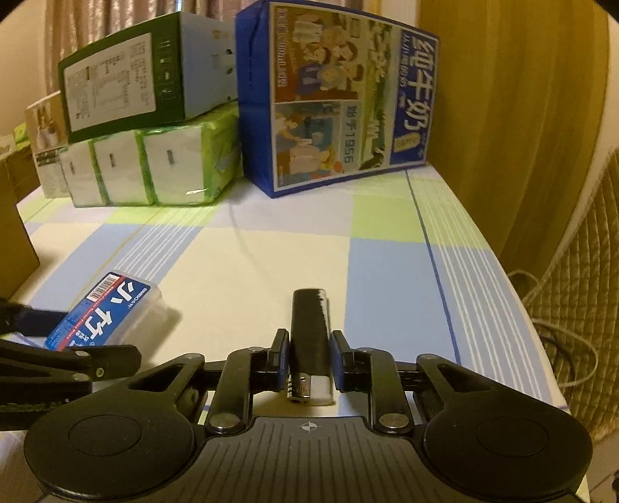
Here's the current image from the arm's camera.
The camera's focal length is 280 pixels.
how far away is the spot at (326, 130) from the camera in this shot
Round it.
12 in
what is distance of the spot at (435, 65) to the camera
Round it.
13 in
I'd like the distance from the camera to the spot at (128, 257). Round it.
9 in
